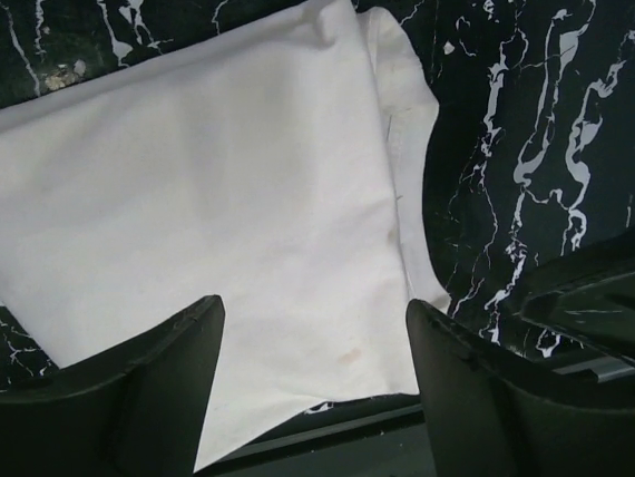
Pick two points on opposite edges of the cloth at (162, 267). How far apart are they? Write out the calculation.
Actual size ≈ 23.8 cm
Opposite edges: (19, 319), (421, 176)
Size in pixels = √((421 - 19)² + (319 - 176)²) = 427 px
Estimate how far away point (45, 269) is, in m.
0.215
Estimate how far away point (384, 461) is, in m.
0.389
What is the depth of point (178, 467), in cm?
10.3
